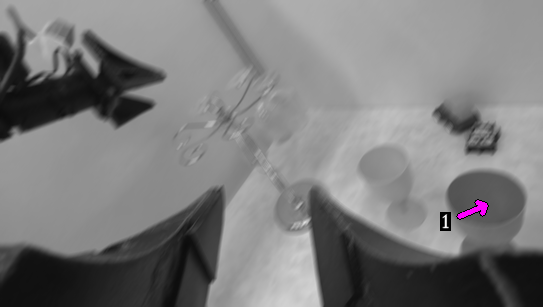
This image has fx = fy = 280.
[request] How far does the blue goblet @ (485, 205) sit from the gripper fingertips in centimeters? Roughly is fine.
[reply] 39
